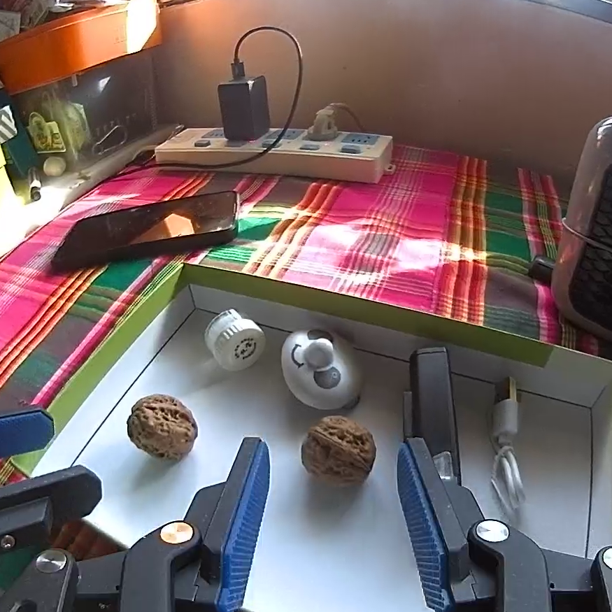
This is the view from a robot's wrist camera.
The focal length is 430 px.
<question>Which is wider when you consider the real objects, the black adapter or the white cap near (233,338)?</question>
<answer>black adapter</answer>
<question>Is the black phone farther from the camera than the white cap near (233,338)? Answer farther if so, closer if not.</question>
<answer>farther</answer>
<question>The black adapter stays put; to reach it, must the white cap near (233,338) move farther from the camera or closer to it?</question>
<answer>farther</answer>
